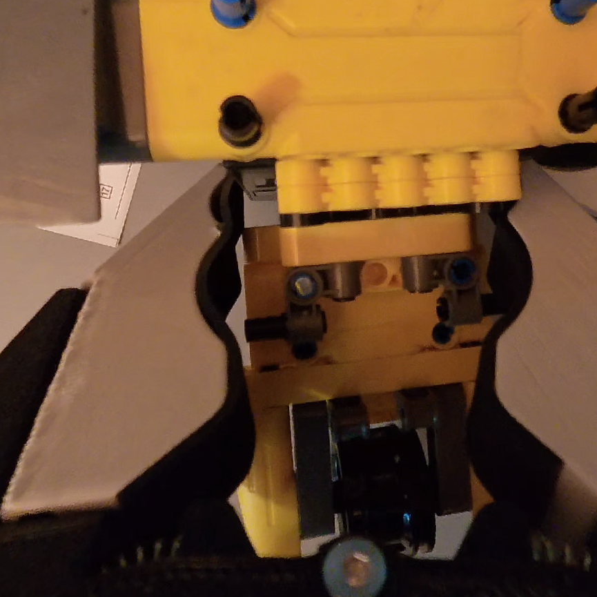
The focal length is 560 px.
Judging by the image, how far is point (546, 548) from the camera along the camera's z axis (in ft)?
0.227

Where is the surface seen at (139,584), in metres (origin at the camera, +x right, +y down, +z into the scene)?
(-0.014, 0.025, 0.058)

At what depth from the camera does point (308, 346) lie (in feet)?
0.373

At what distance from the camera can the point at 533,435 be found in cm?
6.8

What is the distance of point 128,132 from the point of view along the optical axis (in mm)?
75

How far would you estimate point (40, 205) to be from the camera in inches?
2.77

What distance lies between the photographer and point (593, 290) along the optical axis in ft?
0.281

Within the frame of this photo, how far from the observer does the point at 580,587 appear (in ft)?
0.173

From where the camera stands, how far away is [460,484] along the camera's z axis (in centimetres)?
11.6

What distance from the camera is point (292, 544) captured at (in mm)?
129
